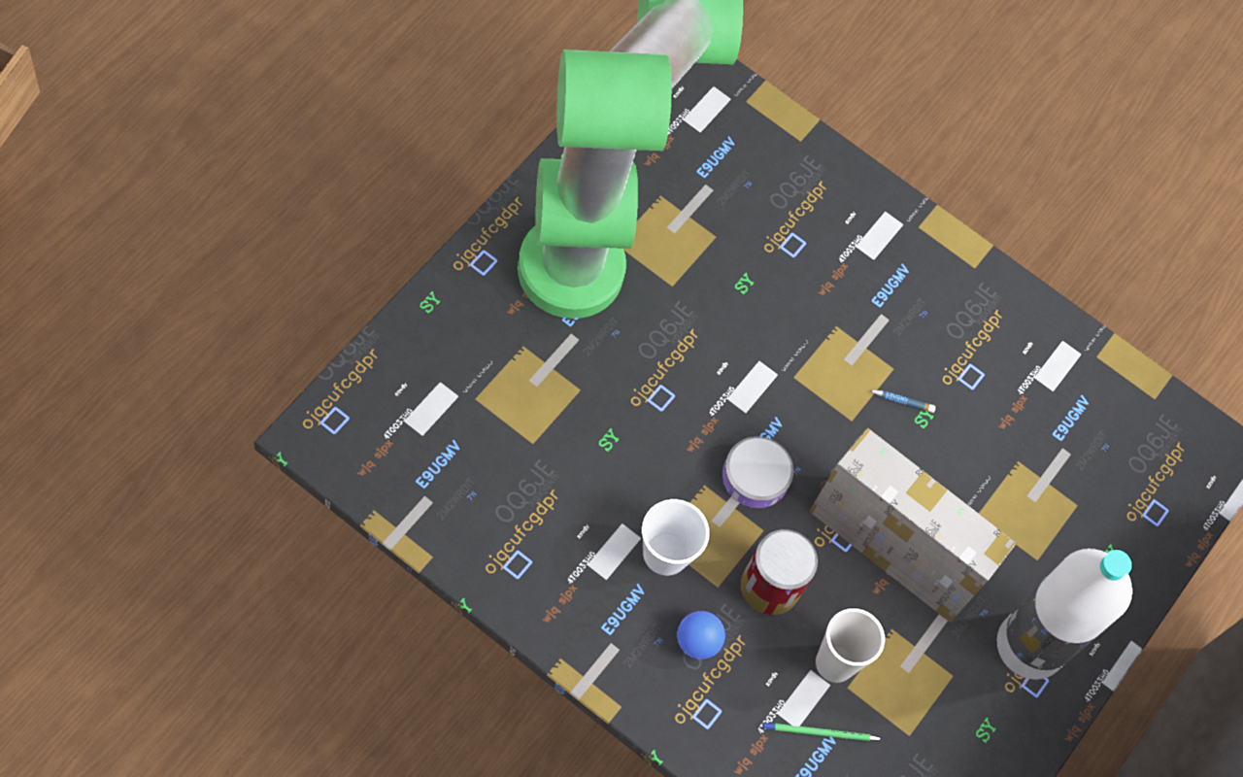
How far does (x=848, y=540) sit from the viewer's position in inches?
101.69

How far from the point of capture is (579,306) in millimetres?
2634

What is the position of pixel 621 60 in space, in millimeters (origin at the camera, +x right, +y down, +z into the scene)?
(-1, -353, 2237)

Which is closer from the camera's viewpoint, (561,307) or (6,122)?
(561,307)

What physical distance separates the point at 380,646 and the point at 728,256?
0.83 meters

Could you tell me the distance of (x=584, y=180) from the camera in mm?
2378

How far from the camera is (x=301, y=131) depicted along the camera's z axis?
3.42 meters

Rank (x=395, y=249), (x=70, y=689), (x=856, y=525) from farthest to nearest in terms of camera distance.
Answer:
(x=395, y=249)
(x=70, y=689)
(x=856, y=525)

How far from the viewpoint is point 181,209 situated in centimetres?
333.1

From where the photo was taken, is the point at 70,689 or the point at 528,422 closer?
the point at 528,422

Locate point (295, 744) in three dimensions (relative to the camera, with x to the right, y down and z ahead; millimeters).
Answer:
(-472, 515, 3011)

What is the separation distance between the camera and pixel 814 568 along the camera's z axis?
245.1 cm

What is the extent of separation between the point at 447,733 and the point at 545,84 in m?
1.13

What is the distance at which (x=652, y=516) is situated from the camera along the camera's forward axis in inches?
98.28

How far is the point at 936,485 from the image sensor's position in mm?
2452

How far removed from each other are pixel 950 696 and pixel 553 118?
4.490 feet

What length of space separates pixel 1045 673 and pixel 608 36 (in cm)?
150.6
